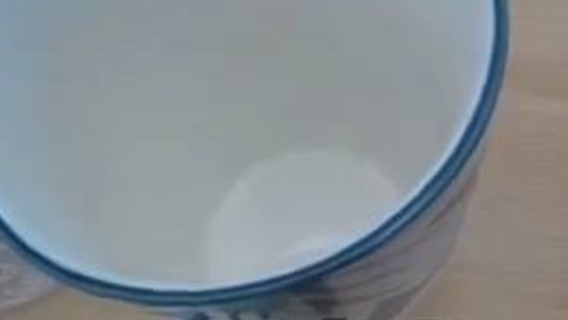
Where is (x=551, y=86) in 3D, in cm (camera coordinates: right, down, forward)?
(8.0, -2.2, 21.0)

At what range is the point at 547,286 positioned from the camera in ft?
0.604

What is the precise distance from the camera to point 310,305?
97 mm

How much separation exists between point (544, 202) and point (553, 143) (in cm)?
1.9

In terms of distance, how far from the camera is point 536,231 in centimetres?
19.1

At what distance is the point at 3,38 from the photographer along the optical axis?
12.3 centimetres

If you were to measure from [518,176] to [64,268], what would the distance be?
14.2 cm

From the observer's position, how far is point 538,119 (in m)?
0.206

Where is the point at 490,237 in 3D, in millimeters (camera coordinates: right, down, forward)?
(57, 22, 193)

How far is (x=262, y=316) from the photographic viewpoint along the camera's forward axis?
0.096 metres

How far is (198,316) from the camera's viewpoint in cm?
9.4

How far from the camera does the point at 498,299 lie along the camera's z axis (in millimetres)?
185

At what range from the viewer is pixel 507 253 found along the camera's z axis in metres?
0.190

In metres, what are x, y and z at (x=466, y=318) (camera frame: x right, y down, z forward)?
(0.049, 0.042, 0.184)
